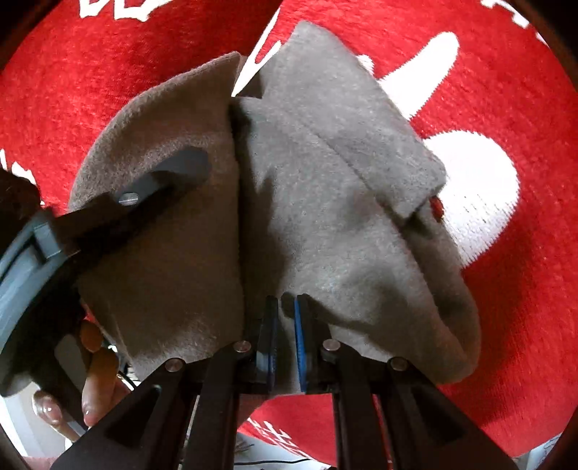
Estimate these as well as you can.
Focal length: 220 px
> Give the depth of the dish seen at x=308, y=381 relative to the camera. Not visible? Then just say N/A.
N/A
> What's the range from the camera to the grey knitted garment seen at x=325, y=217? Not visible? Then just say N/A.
113 millimetres
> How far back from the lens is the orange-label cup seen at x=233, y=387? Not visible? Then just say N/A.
N/A
